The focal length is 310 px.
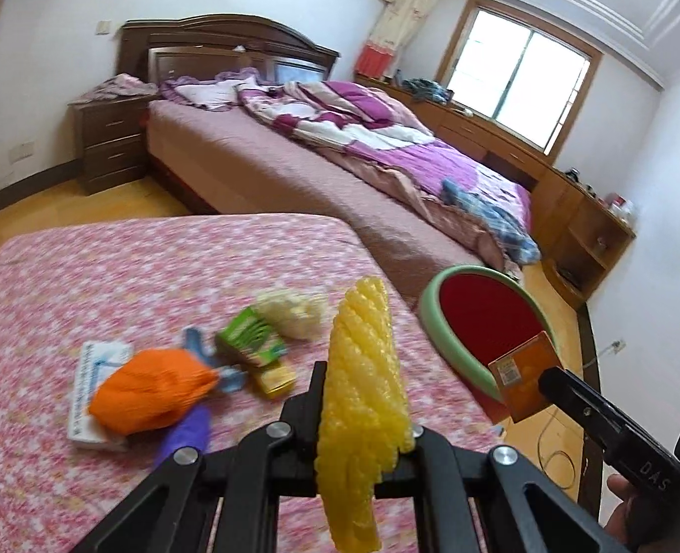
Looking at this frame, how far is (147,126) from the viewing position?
1.279 metres

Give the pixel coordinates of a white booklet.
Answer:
(89, 392)

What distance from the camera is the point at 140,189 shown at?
4.492ft

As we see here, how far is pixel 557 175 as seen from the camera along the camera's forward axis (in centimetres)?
215.3

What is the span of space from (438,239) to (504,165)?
2.361 m

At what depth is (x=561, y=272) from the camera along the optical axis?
2.060 m

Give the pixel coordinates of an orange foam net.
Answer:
(148,397)

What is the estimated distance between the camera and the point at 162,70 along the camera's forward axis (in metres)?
1.304

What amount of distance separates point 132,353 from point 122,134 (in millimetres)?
1634

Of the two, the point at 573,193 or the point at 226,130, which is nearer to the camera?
the point at 226,130

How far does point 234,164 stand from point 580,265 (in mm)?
2608

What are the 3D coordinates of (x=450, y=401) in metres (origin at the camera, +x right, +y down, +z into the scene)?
(0.111, 0.125, 0.275)

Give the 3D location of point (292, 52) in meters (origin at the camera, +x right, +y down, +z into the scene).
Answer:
(-0.422, -1.935, 2.088)

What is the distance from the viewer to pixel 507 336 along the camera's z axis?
1.527 feet

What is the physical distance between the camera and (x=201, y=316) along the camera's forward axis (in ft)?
0.899

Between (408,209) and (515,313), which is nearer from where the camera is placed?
(515,313)

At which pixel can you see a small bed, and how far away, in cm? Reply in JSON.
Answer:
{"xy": [153, 273], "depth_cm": 29.4}

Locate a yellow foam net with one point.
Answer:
(362, 402)

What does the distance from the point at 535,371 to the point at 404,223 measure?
705 mm

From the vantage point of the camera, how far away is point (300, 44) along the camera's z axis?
6.827 feet

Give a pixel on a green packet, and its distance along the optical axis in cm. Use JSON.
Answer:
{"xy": [248, 337], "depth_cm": 25.4}

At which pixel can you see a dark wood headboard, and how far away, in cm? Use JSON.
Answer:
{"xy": [223, 49], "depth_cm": 159.4}

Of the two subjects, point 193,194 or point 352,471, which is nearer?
point 352,471
